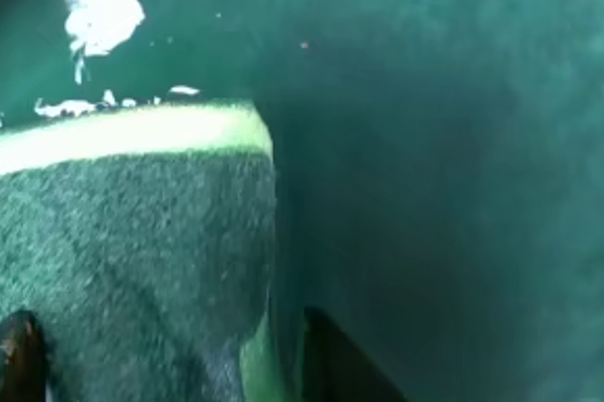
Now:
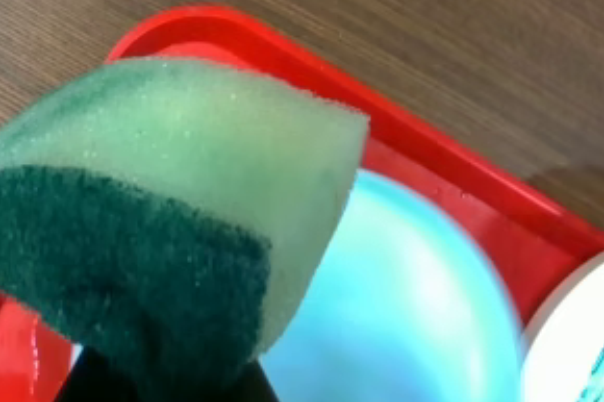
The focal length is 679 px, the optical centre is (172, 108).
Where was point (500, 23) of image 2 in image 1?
out of view
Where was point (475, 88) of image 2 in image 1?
out of view
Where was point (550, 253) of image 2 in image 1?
out of view
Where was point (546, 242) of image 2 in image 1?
out of view
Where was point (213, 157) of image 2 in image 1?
moved
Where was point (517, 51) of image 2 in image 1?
out of view
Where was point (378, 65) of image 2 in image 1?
out of view
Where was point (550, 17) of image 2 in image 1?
out of view
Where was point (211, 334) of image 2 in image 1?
on the gripper
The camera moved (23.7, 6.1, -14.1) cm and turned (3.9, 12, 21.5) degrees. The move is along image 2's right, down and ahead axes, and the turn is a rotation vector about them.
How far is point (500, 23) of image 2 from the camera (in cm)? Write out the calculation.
Match in image 1: out of view, so can't triangulate
Depth ≈ 33.3 cm
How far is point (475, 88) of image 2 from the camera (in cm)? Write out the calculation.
Match in image 1: out of view, so can't triangulate
Depth ≈ 33.0 cm
